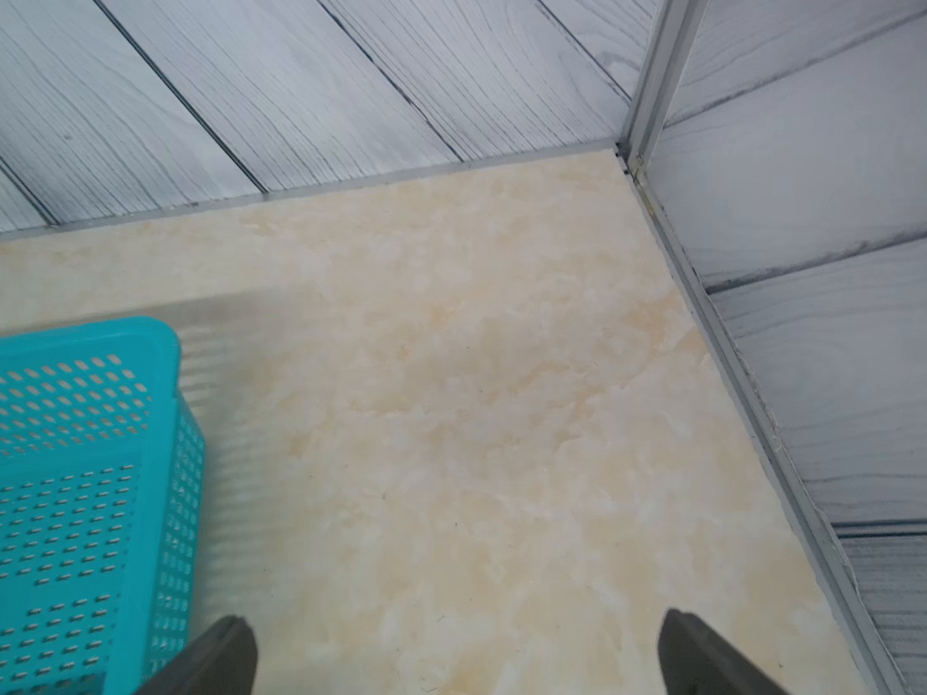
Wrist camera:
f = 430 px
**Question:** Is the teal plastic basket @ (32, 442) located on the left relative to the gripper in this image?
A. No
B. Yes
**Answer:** B. Yes

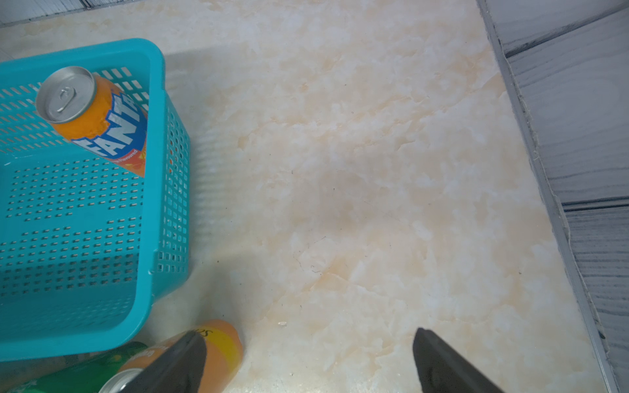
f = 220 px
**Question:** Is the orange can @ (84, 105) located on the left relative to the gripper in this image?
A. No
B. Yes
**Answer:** B. Yes

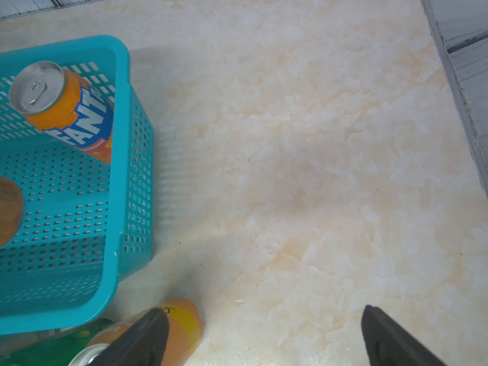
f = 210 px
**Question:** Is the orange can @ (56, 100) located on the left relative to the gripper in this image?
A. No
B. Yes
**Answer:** B. Yes

